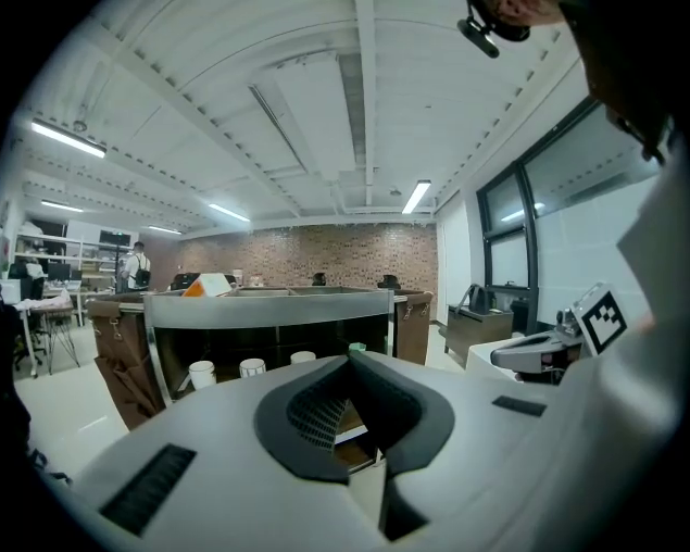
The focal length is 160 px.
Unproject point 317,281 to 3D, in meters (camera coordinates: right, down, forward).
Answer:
(-0.494, 0.109, 2.960)

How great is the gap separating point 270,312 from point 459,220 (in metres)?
3.481

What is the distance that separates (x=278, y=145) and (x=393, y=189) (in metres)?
1.872

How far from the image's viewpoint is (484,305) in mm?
1673

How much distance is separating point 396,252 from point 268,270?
10.412ft

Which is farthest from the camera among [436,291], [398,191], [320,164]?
[436,291]

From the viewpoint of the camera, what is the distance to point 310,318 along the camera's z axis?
0.435 metres

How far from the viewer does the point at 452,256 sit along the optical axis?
9.886ft

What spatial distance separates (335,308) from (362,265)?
11.212 ft

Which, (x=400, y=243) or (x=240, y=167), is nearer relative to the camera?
(x=240, y=167)

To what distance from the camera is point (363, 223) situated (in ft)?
12.653

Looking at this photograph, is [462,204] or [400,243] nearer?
[462,204]

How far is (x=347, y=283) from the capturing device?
3.847 m

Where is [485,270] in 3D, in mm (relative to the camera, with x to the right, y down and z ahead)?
(2421, -102, 2330)

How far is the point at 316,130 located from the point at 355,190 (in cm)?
172.0

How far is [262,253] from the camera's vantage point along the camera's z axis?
397.7 cm

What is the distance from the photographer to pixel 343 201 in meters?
3.268

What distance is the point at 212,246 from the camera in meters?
4.081

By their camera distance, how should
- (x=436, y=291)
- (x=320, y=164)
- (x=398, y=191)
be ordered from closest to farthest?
1. (x=320, y=164)
2. (x=398, y=191)
3. (x=436, y=291)

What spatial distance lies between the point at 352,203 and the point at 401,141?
1.798m

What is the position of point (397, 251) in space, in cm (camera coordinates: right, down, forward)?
(124.4, -58.6, 379.5)

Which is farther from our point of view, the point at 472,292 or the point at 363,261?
the point at 363,261

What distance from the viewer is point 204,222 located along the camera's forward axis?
12.503 feet
